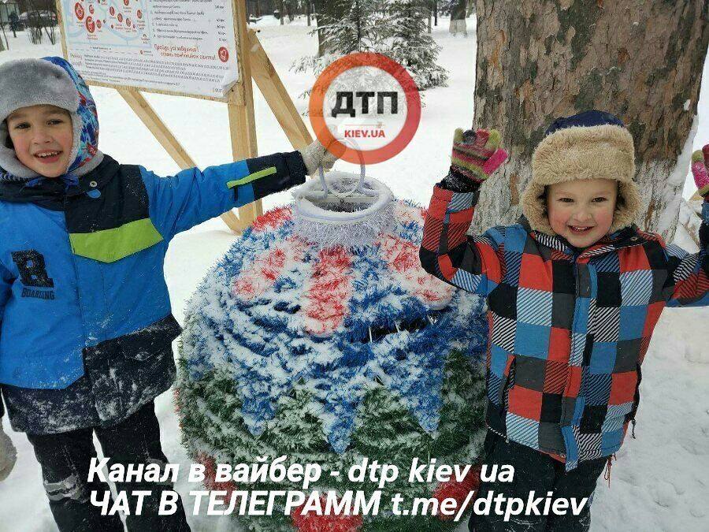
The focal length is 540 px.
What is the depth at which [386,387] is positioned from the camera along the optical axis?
140cm

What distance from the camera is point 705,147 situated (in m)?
1.43

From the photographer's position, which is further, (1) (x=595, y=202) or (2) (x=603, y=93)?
(2) (x=603, y=93)

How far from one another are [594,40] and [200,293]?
150 cm

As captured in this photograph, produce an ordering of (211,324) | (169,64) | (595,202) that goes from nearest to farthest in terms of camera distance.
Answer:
1. (595,202)
2. (211,324)
3. (169,64)

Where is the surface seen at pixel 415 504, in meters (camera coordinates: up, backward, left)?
(-0.68, -1.53, -0.17)

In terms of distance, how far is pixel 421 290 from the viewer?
1.50m

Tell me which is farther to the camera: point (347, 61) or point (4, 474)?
point (4, 474)

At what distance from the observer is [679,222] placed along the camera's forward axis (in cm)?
374

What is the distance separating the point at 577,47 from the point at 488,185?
0.58m

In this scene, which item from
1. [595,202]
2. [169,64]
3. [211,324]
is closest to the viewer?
[595,202]

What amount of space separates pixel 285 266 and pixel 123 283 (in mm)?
488

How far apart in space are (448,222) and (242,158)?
2.57m

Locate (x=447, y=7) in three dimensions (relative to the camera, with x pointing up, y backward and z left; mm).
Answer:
(14027, -29234, -5025)

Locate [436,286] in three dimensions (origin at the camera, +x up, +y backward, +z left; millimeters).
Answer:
(-58, -1517, -230)

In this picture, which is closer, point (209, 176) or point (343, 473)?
point (343, 473)

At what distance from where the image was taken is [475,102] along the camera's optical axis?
2.10 m

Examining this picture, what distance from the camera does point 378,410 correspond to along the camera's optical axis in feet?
4.58

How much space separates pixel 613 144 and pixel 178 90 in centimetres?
290

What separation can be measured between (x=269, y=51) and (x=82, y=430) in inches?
750

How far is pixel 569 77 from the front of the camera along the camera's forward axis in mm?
1768

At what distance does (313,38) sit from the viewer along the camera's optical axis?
20.6 meters

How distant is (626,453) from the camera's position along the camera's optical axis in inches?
92.4
